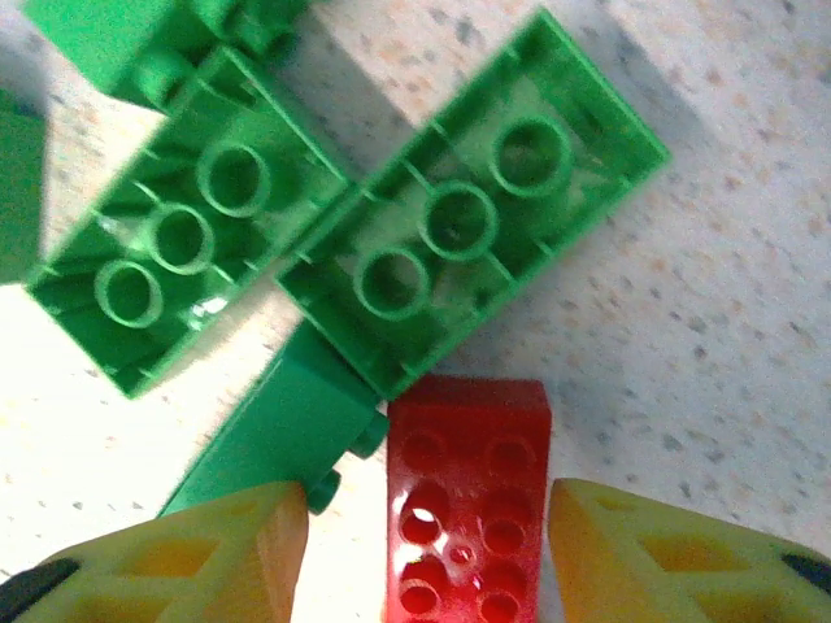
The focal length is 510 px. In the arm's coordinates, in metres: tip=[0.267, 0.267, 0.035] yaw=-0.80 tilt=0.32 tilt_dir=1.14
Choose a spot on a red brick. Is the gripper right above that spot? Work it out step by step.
Red brick: at (470, 506)
Where the gripper would land: (428, 489)
Gap right in the picture ~ 0.008 m
Gap up in the picture ~ -0.003 m
Picture right, in the arm's axes = (cos(yaw), sin(yaw)) = (cos(-0.80), sin(-0.80)) = (0.697, -0.717)
Picture up, in the arm's axes = (-sin(yaw), cos(yaw)) = (0.717, 0.697)
Move = gap right * picture right + gap up * picture up = 0.008 * (0.697, -0.717) + (-0.003) * (0.717, 0.697) = (0.003, -0.008) m
Goal = tip + move = (0.267, 0.267) + (0.003, -0.008) = (0.270, 0.259) m
Length of the move = sqrt(0.003**2 + (-0.008)**2) = 0.009 m
Lined up (within 0.02 m)? 0.009 < 0.02, so yes
